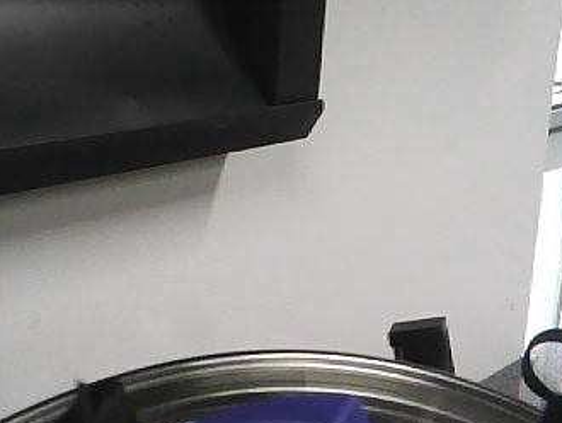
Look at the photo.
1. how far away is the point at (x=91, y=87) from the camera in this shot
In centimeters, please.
Approximately 38.2 cm.
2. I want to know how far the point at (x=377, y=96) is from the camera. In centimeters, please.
Somewhere near 58.4 cm.
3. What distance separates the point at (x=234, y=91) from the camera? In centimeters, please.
I'd say 42.9 cm.
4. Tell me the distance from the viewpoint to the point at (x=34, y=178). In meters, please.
0.359 m from the camera.
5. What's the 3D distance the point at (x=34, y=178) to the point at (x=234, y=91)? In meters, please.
0.115 m
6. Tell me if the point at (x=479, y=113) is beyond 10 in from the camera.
yes
